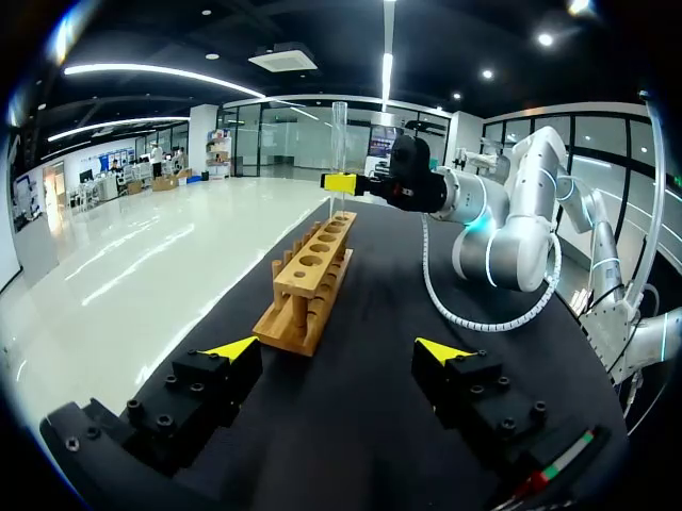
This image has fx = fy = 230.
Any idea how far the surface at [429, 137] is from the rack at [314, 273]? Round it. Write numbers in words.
Six hundred thirty-five centimetres.
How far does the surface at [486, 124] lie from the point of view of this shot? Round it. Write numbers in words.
Four hundred three centimetres.
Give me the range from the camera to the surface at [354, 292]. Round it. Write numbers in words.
Thirty-three centimetres.
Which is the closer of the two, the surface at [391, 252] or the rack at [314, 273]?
The rack at [314, 273].
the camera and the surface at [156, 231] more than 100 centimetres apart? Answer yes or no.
Yes.
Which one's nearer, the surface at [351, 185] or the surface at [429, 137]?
The surface at [351, 185].
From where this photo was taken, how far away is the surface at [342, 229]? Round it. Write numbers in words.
Thirty-one centimetres.
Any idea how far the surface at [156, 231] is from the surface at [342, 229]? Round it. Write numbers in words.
Three hundred sixty centimetres.
